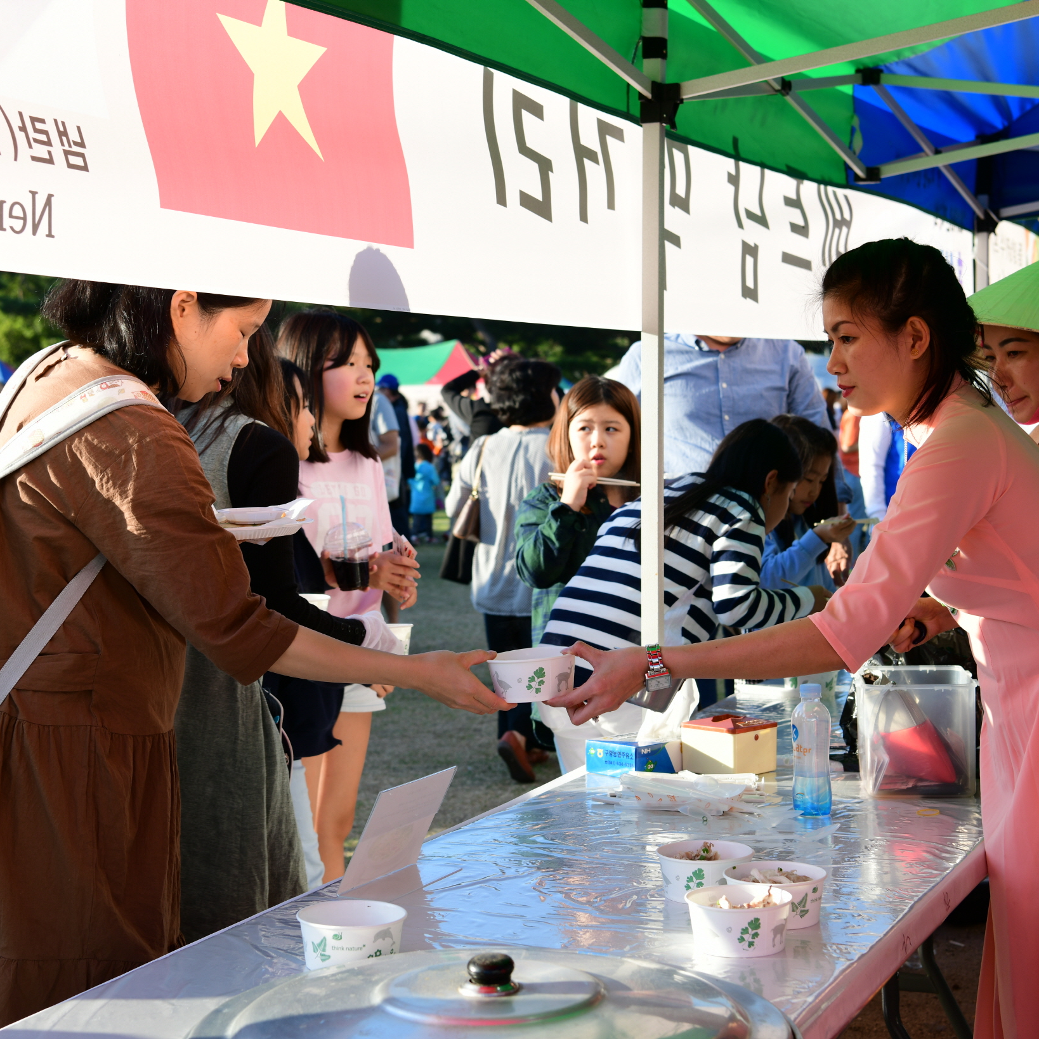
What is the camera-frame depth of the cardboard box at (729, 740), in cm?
265.4
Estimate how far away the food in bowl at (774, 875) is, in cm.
165.4
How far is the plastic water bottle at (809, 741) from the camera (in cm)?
229.9
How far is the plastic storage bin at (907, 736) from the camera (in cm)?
247.1
